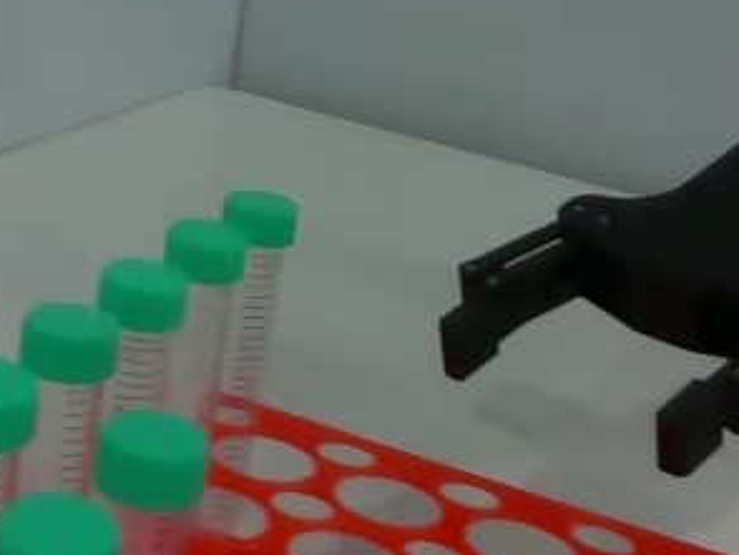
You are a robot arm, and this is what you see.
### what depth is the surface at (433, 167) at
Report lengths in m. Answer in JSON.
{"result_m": 0.923}

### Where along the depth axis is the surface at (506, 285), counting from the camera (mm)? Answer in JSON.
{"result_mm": 506}

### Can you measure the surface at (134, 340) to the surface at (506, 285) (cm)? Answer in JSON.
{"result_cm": 18.4}

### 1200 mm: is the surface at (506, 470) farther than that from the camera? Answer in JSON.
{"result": false}

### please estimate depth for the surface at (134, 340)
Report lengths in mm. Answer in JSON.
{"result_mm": 352}

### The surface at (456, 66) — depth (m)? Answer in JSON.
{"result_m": 0.963}

